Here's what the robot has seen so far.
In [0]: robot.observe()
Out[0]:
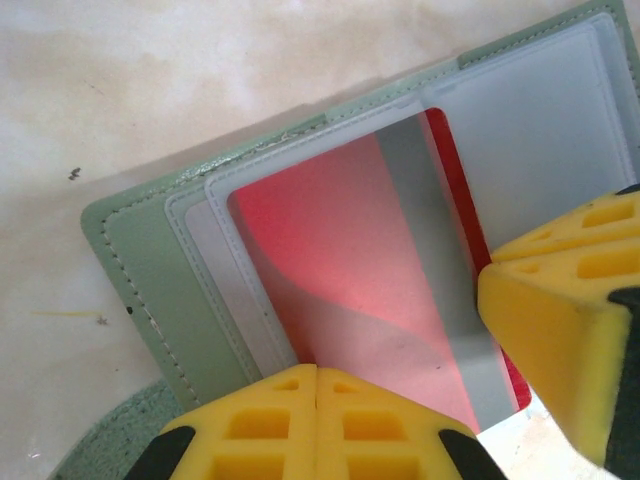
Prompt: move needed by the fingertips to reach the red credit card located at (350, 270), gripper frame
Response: 8mm right, 25mm up and 11mm forward

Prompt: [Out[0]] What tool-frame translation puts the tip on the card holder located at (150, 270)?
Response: 35mm left, 30mm up and 3mm forward

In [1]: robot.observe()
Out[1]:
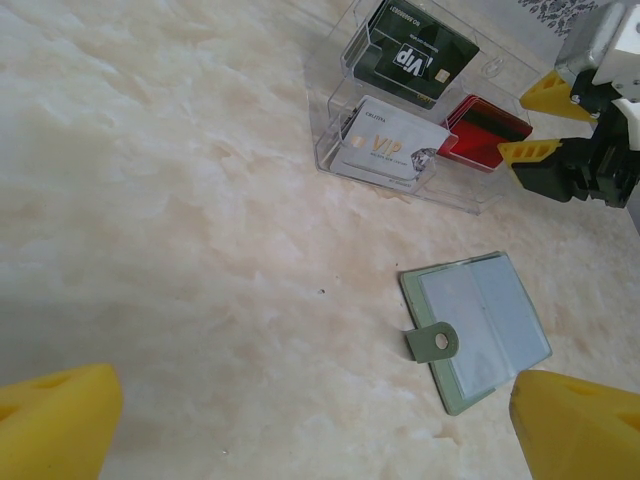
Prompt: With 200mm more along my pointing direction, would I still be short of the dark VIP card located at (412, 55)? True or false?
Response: true

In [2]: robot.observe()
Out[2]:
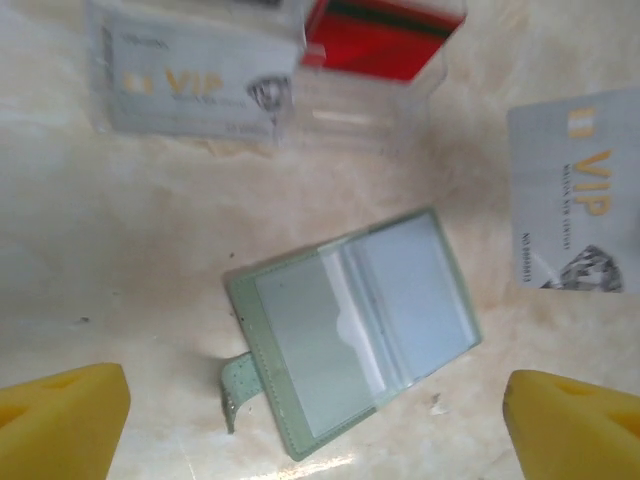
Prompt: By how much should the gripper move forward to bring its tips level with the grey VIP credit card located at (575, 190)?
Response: 91mm

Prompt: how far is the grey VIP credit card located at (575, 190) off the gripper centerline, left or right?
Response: 111mm right

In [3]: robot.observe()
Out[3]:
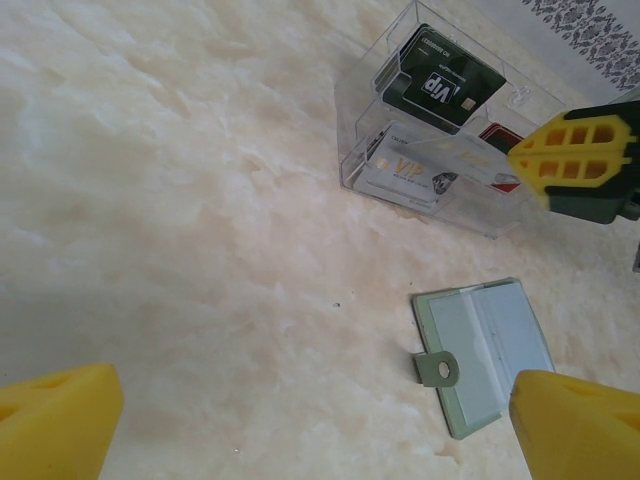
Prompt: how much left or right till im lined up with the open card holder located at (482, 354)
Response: 134mm right

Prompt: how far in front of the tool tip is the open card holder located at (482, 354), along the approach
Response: 176mm

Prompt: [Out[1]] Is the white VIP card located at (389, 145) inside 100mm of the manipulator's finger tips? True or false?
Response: false

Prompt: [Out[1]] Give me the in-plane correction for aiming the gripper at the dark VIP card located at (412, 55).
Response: 69mm right and 70mm up

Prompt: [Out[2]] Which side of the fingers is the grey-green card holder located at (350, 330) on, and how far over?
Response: 20mm right

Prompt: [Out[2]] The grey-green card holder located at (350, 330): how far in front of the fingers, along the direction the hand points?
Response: 117mm

